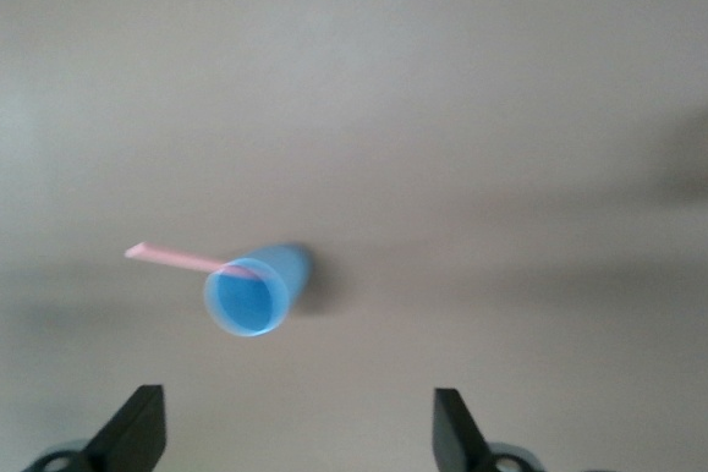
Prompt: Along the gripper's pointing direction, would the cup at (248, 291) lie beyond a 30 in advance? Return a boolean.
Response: False

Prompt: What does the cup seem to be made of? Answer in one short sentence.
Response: It seems to be made of plastic.

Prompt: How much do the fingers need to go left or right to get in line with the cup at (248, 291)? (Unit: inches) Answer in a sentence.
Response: The horizontal offset in the image from the tool tip to the cup at (248, 291) is 3.2 in to the left.

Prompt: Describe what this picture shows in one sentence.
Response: A blue cup with a pink straw-like stick in it is on a plain greyish surface, with two dark gripper fingers at the bottom edge.

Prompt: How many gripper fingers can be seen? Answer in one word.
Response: Two

